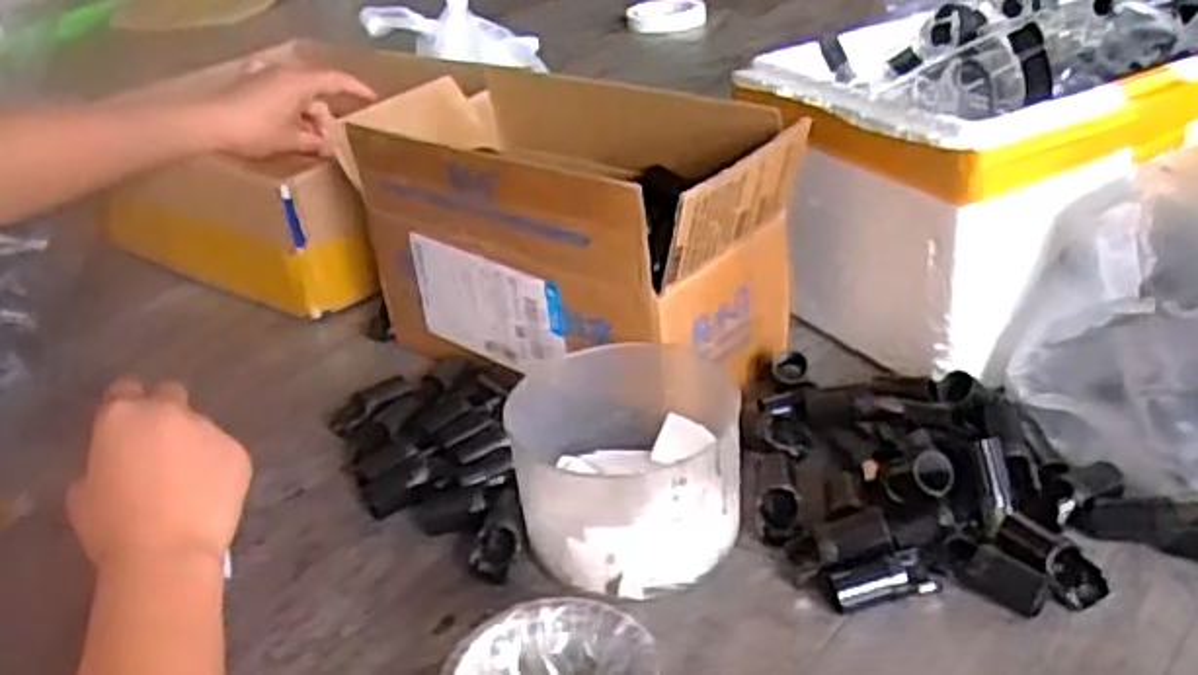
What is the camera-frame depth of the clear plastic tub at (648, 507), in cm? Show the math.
Edge pixels: (630, 342), (630, 600)
True span across the view ≈ 13.1 cm
Apparent span = 600 - 342 = 258 px
Focal length ≈ 1100 px
Distance = focal length * true span / apparent span = 1100 * 13.1 / 258 = 55.9 cm
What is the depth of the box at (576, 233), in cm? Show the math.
Edge pixels: (341, 161), (788, 206)
True span across the view ≈ 28.4 cm
Apparent span = sqrt((788 - 341)^2 + (206 - 161)^2) = 449 px
Distance = focal length * true span / apparent span = 1100 * 28.4 / 449 = 69.6 cm
